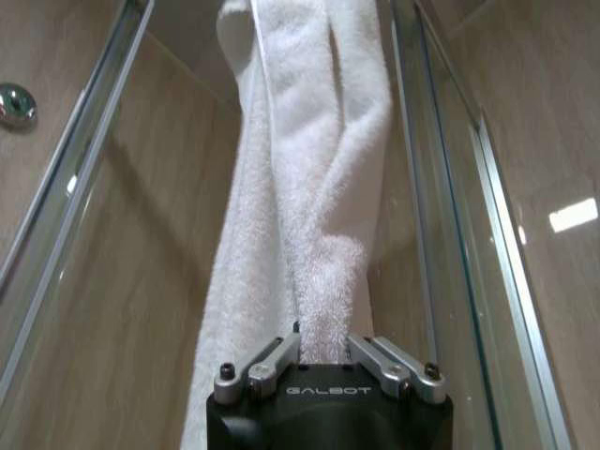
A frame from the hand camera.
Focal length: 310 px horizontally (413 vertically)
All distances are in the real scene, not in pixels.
The Euclidean distance from the spot at pixel (506, 353) to the spot at pixel (474, 372) measures 36.7 centimeters.
Seen from the camera, of the spot at pixel (82, 149) and the spot at pixel (506, 353) the further one is the spot at pixel (506, 353).
Between the spot at pixel (541, 201) and the spot at pixel (3, 398), the more distant from the lens is the spot at pixel (541, 201).
A straight line from the spot at pixel (404, 216) to the spot at pixel (3, 398) would be 96.5 centimeters long.
Seen from the camera, the spot at pixel (2, 303) lies at a depth of 40.0 centimeters.
From where the picture was taken, the spot at pixel (474, 372) is about 38.4 centimeters away.
Between the spot at pixel (2, 303) and the spot at pixel (82, 149), the distance is 19.9 centimeters.
